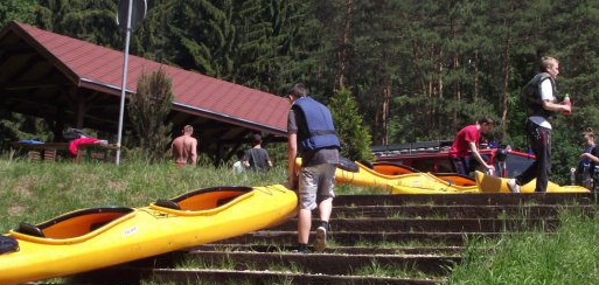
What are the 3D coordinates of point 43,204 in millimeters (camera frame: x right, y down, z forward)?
(-3470, 848, 12381)

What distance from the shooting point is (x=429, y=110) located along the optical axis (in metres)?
50.3

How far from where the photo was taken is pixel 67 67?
65.6ft

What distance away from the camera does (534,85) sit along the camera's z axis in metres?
10.4

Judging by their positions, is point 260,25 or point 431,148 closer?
point 431,148

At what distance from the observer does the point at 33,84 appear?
23038 millimetres

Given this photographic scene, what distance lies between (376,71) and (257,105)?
2467cm

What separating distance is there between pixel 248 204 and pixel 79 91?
13.7 metres

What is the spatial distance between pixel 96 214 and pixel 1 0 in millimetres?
50252

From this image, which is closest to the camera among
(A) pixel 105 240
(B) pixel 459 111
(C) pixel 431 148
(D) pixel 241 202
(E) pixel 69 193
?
(A) pixel 105 240

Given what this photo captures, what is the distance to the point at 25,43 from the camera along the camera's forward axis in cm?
2147

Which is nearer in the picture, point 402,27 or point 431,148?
point 431,148

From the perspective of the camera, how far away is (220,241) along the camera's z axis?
9.38 meters

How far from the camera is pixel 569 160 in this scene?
41.9 m

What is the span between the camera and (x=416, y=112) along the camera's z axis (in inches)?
2021

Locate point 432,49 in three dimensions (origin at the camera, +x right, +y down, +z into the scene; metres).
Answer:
(7.51, -5.24, 50.54)

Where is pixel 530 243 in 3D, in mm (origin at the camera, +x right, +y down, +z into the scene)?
(1751, 765, 6763)

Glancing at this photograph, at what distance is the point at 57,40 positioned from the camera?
2215cm

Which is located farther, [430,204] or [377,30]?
[377,30]

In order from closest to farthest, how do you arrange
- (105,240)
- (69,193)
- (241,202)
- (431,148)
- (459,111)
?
(105,240) → (241,202) → (69,193) → (431,148) → (459,111)

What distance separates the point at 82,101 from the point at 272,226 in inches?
519

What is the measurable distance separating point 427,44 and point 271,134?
941 inches

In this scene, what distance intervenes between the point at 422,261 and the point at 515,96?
153ft
